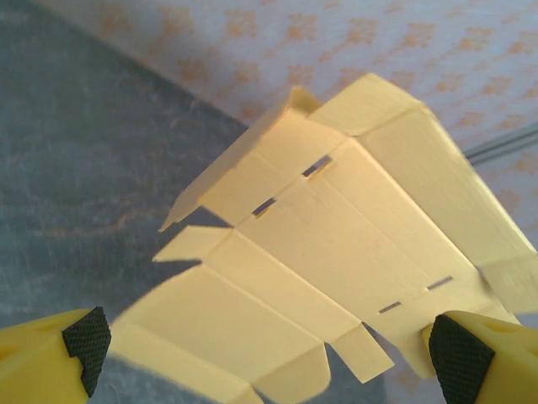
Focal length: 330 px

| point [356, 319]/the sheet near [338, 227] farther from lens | point [356, 319] |
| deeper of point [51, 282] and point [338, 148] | point [51, 282] |
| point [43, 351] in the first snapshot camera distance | 6.8 centimeters |
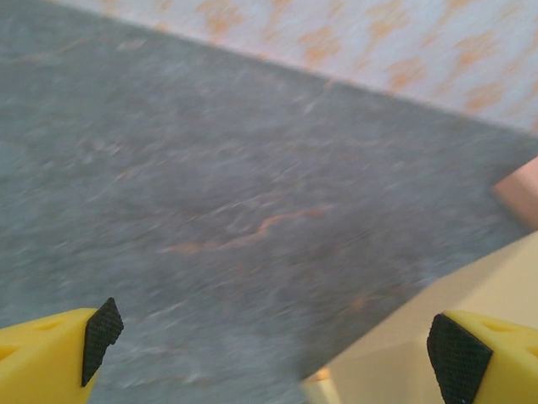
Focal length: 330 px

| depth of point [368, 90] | 51.8 centimeters |
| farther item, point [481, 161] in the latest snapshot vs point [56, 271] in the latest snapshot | point [481, 161] in the latest snapshot |
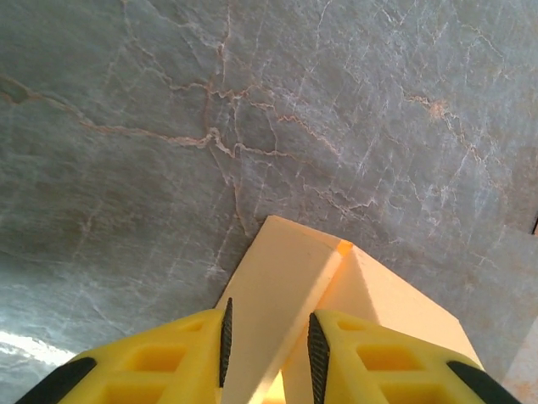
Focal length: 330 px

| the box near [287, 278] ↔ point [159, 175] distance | 5.7 centimeters |
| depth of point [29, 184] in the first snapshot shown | 36.7 centimeters |
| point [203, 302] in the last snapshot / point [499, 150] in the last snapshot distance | 27.4 centimeters |
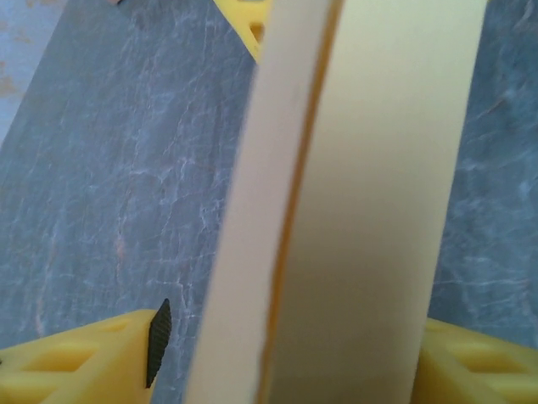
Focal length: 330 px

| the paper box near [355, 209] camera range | 5.4 centimeters |
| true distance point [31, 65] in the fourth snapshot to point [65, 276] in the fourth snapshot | 35.7 centimeters |
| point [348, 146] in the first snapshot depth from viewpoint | 19.2 centimeters |
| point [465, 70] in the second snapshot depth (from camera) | 50.1 centimeters |
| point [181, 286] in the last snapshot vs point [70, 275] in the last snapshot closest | point [181, 286] in the last snapshot |
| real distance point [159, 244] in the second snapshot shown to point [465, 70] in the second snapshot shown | 50.3 centimeters |
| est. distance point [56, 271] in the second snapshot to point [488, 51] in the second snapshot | 59.0 centimeters |
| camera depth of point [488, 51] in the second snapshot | 47.6 centimeters |
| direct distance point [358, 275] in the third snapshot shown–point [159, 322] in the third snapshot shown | 7.7 centimeters |
